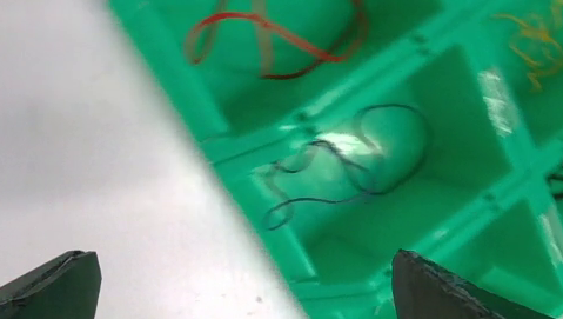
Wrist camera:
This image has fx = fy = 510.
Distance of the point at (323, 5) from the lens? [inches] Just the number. 15
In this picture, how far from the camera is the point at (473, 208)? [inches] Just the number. 14
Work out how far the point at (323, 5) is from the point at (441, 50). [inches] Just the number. 4
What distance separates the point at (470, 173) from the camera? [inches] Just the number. 15
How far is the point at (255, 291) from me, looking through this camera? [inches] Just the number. 16
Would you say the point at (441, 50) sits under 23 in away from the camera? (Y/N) Y
